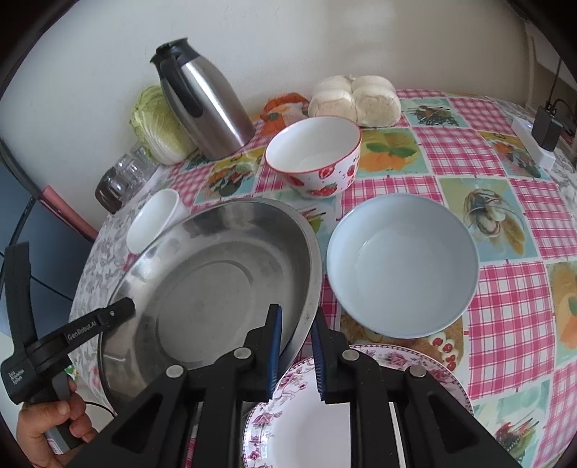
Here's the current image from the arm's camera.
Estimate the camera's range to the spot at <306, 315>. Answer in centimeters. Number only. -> 12
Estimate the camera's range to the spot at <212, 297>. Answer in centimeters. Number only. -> 20
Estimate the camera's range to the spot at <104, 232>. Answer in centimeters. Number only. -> 50
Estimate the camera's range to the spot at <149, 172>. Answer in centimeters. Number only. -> 50
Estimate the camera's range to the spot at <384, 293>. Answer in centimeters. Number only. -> 16
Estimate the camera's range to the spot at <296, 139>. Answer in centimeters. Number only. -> 27
